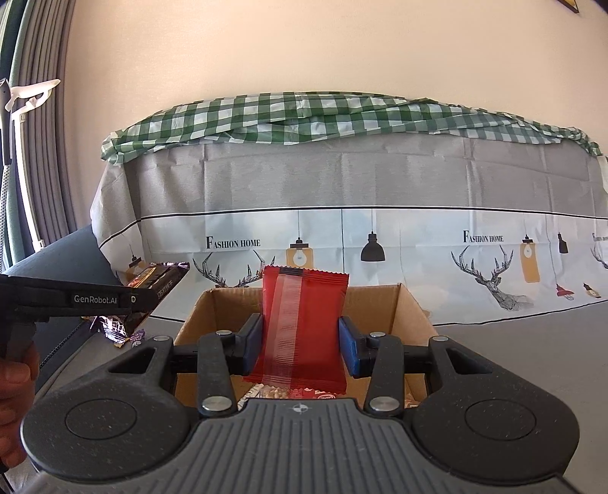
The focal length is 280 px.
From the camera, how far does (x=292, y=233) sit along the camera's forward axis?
643 millimetres

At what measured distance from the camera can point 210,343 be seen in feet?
0.290

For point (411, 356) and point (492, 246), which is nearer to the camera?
point (411, 356)

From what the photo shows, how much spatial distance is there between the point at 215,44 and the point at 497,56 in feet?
2.999

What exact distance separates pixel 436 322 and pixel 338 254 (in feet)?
0.874

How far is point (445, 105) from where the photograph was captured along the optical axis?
0.585m

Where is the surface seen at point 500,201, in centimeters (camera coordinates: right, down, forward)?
(52.3, -13.9, 60.1)

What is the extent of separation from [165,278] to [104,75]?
3.155 feet

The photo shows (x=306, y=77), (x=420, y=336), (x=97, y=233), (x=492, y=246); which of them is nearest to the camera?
(x=420, y=336)

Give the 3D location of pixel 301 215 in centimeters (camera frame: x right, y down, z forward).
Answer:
(0.1, -8.9, 63.7)

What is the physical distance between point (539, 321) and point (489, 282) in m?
0.171

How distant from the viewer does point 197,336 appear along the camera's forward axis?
329 millimetres

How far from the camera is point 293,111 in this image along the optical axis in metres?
0.594

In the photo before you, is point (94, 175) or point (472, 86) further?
point (94, 175)

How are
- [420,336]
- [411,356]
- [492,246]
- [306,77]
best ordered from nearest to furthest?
[411,356]
[420,336]
[492,246]
[306,77]

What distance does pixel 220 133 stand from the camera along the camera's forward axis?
0.589 meters

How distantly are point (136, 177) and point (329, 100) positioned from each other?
515 mm

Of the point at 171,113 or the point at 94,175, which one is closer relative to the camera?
the point at 171,113

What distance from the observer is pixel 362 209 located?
631 mm

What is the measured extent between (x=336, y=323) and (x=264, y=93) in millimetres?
709

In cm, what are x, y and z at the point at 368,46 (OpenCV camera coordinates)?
(19.3, -59.3, 63.3)

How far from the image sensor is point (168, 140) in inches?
22.97

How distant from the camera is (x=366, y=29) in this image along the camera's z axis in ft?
2.026
